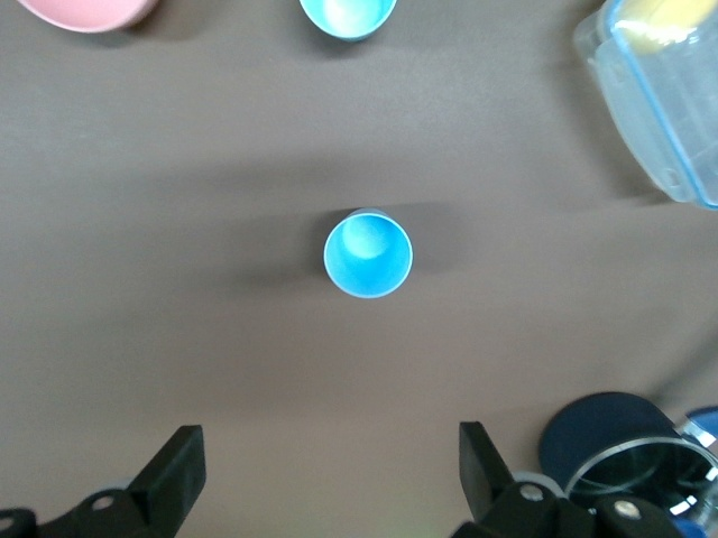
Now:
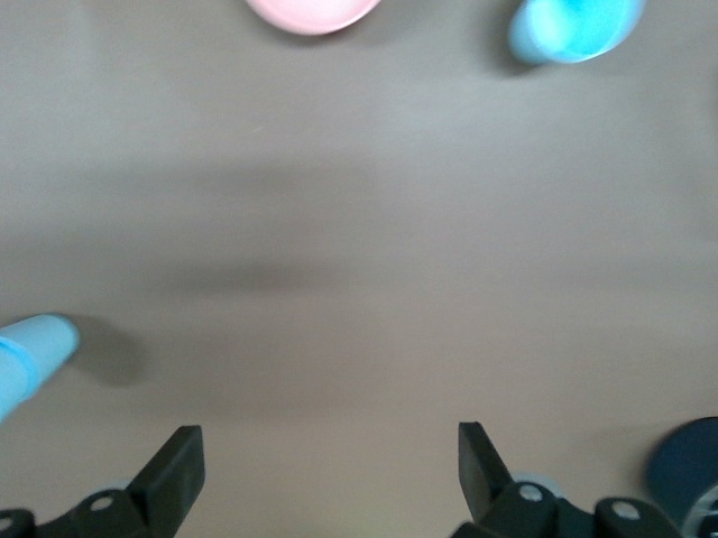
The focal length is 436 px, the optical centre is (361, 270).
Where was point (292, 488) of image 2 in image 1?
hidden
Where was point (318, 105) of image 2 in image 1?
[142, 106]
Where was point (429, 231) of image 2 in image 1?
[276, 223]
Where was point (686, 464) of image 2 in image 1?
[568, 438]
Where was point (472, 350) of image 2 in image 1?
[344, 338]
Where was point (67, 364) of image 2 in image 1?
out of view
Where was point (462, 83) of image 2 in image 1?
[281, 69]
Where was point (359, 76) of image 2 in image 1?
[177, 73]
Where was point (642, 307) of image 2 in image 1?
[509, 283]
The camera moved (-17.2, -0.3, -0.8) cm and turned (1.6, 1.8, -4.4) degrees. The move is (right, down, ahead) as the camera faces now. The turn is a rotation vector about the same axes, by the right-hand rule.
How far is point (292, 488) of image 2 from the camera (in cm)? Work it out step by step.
Same point in image 1: hidden, so can't triangulate
Estimated depth ≈ 57.3 cm
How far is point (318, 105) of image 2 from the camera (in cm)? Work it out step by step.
Same point in image 1: (142, 106)
Lens distortion: small
Corrected for the turn = (142, 106) rotated by (-1.6, -1.8, 4.4) degrees = (140, 100)
Disparity in x = 140 - 318 = -178 px
Pixels from centre = 140 - 361 = -221 px
Depth = (focal length · move right - pixels from centre · move ahead) / disparity = (436 · (-17.2) - (-221) · (-0.8)) / (-178) = (-7499.2 - 176.8) / (-178) = -7676 / (-178) = 43.1 cm
